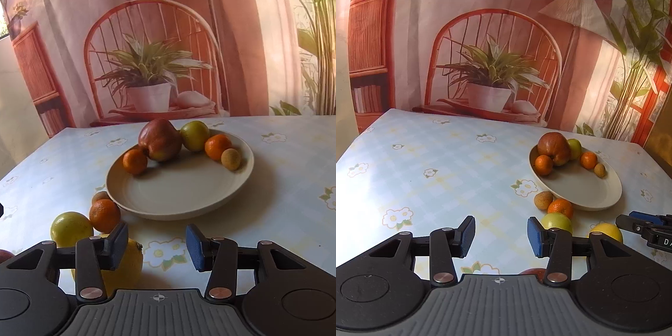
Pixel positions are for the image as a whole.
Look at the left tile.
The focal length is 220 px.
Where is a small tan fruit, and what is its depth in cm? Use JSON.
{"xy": [230, 159], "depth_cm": 26.6}
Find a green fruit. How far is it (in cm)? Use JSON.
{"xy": [71, 228], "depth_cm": 20.7}
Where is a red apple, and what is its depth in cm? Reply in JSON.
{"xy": [160, 141], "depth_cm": 30.4}
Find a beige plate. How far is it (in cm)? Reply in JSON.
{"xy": [183, 198], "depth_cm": 25.8}
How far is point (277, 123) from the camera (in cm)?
36.6
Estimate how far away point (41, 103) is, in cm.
74.7
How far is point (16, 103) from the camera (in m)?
0.872
